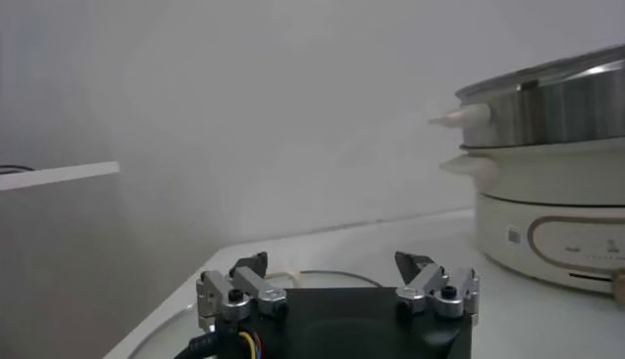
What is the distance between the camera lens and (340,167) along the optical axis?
0.697 m

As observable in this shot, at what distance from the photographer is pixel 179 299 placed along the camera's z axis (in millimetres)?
480

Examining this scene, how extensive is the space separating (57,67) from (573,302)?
965 millimetres

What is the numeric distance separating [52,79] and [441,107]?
84.7cm

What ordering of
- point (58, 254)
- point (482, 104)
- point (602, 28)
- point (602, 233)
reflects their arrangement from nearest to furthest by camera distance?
point (602, 233) < point (482, 104) < point (602, 28) < point (58, 254)

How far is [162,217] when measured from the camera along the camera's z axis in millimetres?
746

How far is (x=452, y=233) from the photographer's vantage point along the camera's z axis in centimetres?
54.7

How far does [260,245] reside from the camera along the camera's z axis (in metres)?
0.703

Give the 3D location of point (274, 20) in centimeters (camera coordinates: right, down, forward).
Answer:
(-7.7, -33.4, 65.5)

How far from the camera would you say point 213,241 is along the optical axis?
29.47 inches

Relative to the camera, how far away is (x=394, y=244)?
0.557m

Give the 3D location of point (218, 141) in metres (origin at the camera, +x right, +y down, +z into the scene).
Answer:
(-0.207, -0.094, 0.706)

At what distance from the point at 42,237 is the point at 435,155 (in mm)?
938

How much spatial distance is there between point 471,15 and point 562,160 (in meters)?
0.472

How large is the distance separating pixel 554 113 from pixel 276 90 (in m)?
0.508

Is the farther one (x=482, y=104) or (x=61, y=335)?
(x=61, y=335)

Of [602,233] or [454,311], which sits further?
[602,233]

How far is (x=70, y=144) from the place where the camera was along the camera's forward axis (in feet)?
2.398

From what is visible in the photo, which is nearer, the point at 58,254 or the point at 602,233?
the point at 602,233

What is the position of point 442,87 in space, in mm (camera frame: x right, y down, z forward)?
(265, -199, 653)

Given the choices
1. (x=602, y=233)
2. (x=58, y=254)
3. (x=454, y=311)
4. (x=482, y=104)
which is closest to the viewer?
(x=454, y=311)

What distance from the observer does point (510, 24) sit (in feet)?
2.049

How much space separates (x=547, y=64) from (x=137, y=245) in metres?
0.829
